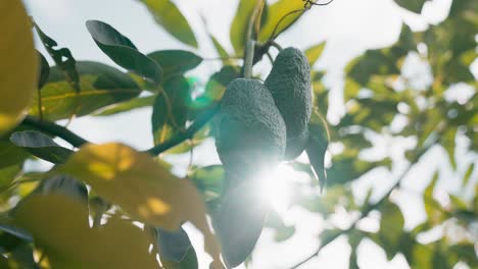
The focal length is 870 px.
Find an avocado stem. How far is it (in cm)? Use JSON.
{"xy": [249, 58], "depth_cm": 85.7}
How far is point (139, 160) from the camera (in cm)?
48.3
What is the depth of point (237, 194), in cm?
73.4
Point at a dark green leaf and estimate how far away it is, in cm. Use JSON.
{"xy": [90, 95], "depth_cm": 96.9}
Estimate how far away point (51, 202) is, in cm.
49.6
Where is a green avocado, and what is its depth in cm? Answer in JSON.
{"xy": [292, 97], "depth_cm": 79.8}
